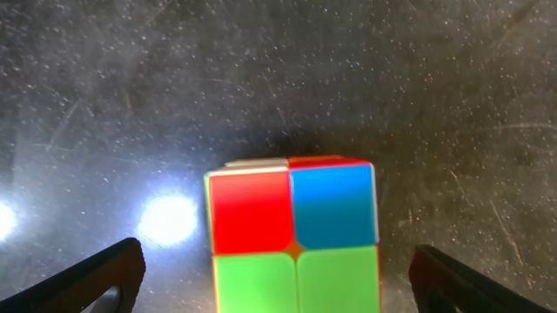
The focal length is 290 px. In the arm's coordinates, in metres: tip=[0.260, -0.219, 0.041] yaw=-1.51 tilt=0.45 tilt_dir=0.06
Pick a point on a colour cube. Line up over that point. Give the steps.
Colour cube: pixel (291, 235)
Going straight down, the gripper lands at: (277, 246)
Gap right in the picture ≈ 0.004 m
Gap up in the picture ≈ 0.009 m
Picture right, in the arm's axes = (cos(yaw), sin(yaw)) = (cos(-1.51), sin(-1.51)) = (0.061, -0.998)
Picture up, in the arm's axes = (-sin(yaw), cos(yaw)) = (0.998, 0.061)
Move = gap right × picture right + gap up × picture up = 0.004 × (0.061, -0.998) + 0.009 × (0.998, 0.061) = (0.009, -0.003) m
Target = tip + move = (0.260, -0.219) + (0.009, -0.003) = (0.269, -0.222) m
Length of the move = √(0.009² + (-0.003)²) = 0.009 m
Lined up already (within 0.02 m)? 0.009 < 0.02, so yes
